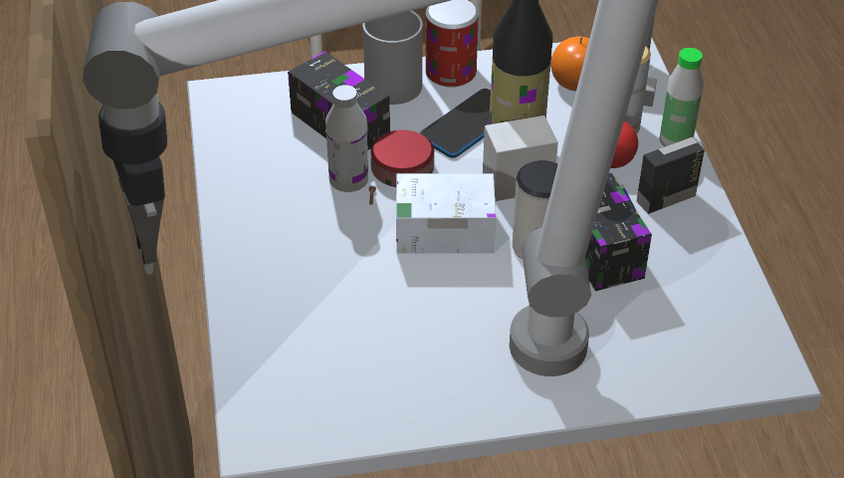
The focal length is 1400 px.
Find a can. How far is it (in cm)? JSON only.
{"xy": [401, 155], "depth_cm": 184.4}
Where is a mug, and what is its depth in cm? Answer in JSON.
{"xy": [394, 58], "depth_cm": 191.5}
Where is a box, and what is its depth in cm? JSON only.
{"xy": [670, 175], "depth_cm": 178.4}
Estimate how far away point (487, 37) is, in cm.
347.4
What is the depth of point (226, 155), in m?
1.895
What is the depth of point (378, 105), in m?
1.864
